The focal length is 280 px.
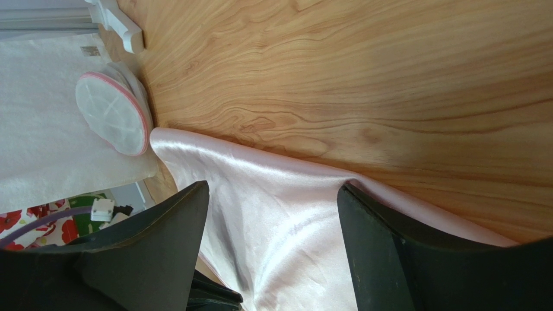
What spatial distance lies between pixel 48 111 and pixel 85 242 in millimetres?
600

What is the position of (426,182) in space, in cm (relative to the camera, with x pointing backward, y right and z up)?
(-12.0, 6.6, -1.2)

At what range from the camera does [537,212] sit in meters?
0.091

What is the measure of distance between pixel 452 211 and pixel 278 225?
14.3 cm

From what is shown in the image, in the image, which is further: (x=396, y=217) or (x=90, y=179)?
(x=90, y=179)

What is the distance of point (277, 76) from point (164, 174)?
450mm

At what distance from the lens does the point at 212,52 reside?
24.9 centimetres

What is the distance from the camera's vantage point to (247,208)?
27.5 centimetres

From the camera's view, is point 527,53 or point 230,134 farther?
point 230,134

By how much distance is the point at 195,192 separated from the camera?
0.126 metres

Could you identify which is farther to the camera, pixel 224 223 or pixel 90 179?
pixel 90 179

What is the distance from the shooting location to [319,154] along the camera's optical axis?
171mm

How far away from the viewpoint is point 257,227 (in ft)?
0.882

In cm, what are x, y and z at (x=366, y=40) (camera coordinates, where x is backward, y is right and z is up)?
(-12.4, 4.2, 5.1)

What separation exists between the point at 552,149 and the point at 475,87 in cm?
2.9

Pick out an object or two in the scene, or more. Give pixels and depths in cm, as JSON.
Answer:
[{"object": "napkin", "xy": [292, 246], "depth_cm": 22.3}]

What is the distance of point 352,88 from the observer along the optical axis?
0.137 meters

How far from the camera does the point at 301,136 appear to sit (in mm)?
180
